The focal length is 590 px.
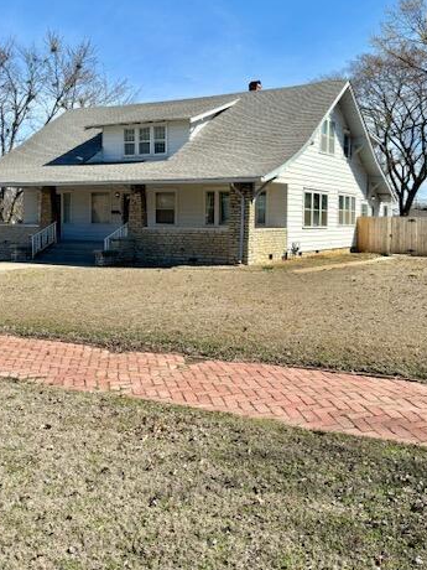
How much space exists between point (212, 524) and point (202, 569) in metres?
0.41

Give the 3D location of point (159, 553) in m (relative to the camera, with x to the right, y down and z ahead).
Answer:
(-0.26, 1.31, 2.98)

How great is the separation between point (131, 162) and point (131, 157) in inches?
19.7

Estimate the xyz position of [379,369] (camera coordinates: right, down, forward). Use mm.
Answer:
(1819, 926, 6436)

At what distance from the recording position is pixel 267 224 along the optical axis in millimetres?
20796

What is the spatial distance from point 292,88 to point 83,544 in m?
22.8

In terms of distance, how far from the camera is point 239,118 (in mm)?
22624

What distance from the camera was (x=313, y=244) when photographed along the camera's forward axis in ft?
73.8

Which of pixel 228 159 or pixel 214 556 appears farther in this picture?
pixel 228 159

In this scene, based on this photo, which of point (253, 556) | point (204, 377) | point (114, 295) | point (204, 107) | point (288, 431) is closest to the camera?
point (253, 556)

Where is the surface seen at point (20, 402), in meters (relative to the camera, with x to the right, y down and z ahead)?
(-1.71, 1.03, 5.39)

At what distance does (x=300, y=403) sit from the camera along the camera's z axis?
5382mm

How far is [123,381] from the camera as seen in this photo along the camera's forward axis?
20.2ft

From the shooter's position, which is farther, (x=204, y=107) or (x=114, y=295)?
(x=204, y=107)

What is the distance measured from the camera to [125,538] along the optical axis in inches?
123

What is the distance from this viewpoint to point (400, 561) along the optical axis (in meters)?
2.90

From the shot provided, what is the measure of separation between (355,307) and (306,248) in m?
11.6

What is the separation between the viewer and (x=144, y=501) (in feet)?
11.6

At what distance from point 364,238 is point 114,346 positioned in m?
21.1

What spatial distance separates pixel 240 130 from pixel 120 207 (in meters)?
5.42

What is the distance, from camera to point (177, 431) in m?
4.65

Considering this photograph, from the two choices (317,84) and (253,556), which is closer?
(253,556)

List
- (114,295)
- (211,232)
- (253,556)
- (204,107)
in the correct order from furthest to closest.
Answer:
(204,107) → (211,232) → (114,295) → (253,556)
